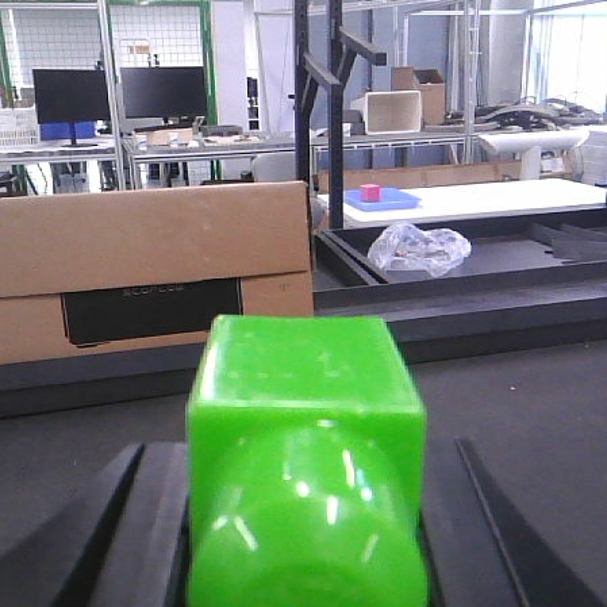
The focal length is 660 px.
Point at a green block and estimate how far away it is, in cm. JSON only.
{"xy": [306, 407], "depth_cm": 8.6}
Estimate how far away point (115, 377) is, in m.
0.894
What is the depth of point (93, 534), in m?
0.085
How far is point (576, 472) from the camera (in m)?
0.739
